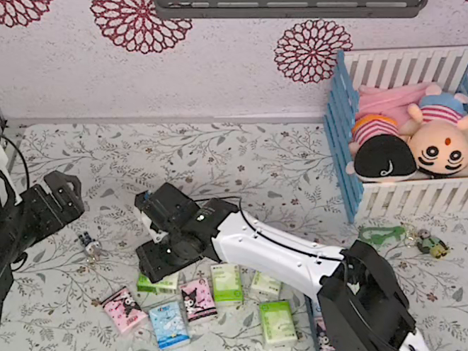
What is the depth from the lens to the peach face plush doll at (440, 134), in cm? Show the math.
Opposite edges: (440, 90), (440, 177)
True size ≈ 17.5 cm
Apparent size = 177 − 90 = 87 px
Focal length ≈ 530 px
Depth = focal length × true size / apparent size = 530 × 17.5 / 87 = 106.6 cm
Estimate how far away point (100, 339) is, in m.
0.910
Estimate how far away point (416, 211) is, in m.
1.063
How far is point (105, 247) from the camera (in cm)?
102.7
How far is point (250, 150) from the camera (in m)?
1.192
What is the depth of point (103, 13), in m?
1.073
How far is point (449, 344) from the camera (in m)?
0.907
